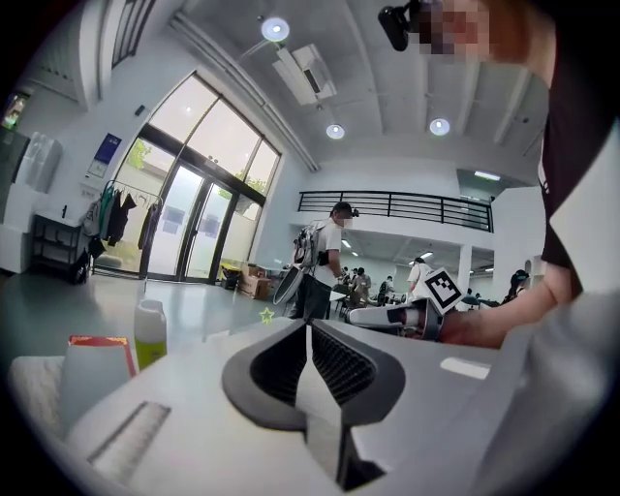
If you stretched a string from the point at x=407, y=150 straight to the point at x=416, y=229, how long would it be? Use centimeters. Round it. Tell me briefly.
Taking depth into account, the point at x=407, y=150 and the point at x=416, y=229 are 275 centimeters apart.
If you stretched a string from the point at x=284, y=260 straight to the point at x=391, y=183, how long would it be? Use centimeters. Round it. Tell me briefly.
Taking depth into account, the point at x=284, y=260 and the point at x=391, y=183 are 419 centimeters apart.
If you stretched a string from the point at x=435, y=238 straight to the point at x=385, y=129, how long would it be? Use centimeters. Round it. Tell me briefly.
Taking depth into account, the point at x=435, y=238 and the point at x=385, y=129 are 399 centimeters apart.
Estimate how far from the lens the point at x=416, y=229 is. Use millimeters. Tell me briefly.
The point at x=416, y=229 sits 3240 millimeters from the camera.
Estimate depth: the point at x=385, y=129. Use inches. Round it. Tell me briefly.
The point at x=385, y=129 sits 153 inches from the camera.
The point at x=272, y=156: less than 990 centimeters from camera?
Yes.
